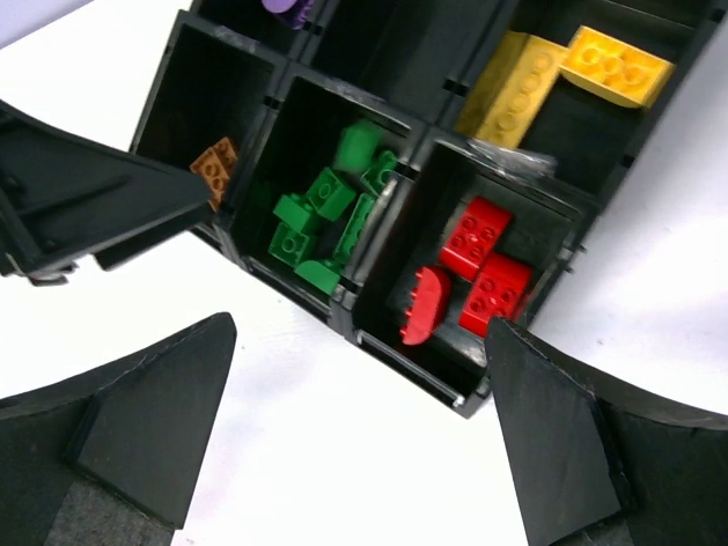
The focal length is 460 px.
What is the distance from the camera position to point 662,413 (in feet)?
0.233

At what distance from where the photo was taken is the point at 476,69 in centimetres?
29.1

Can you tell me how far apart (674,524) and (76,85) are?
65.9 centimetres

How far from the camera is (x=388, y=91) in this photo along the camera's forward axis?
0.392 m

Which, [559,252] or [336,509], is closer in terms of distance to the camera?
[559,252]

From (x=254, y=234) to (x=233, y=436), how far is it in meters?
0.213

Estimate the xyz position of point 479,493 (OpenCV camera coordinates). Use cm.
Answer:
(9.6, 18.2, 37.2)

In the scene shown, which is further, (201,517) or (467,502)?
(201,517)

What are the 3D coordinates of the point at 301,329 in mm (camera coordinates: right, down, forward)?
(-59, 53, 430)

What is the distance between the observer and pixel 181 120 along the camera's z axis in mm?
417

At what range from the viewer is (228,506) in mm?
464

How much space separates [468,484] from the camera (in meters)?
0.375

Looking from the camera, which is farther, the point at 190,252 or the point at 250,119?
the point at 190,252

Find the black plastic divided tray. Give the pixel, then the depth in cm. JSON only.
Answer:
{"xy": [412, 377], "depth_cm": 35.4}

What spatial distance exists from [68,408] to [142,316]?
1.537 ft

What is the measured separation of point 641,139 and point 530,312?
11.9 centimetres

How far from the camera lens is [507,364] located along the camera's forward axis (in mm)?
124

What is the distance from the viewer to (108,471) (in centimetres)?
8.2
